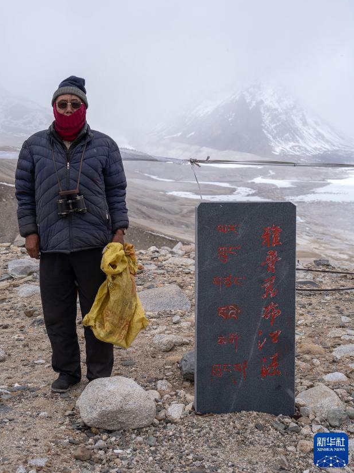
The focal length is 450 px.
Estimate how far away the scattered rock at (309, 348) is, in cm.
335.0
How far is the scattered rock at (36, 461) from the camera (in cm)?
204.4
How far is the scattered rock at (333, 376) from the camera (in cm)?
290.8
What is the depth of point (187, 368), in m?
2.891
